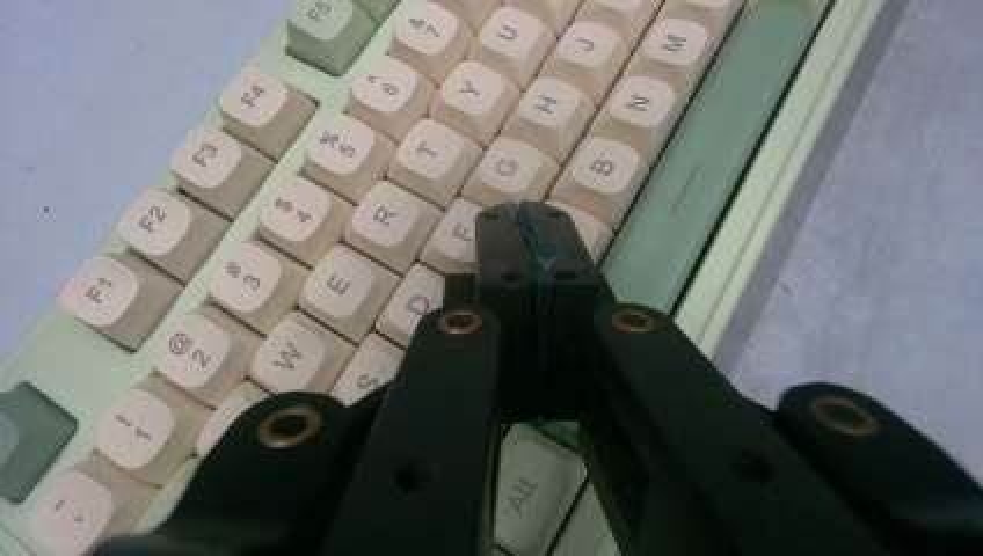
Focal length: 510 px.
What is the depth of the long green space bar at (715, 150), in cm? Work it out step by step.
Actual span ≈ 1.6 cm
Opposite edges: (678, 132), (744, 165)
Apparent span = √((744 − 678)² + (165 − 132)²) = 74 px
Depth = focal length × actual span ÷ apparent span = 510 × 1.6 ÷ 74 = 11.0 cm
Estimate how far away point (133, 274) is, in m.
0.113
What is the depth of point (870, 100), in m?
0.140
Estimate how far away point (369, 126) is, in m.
0.121
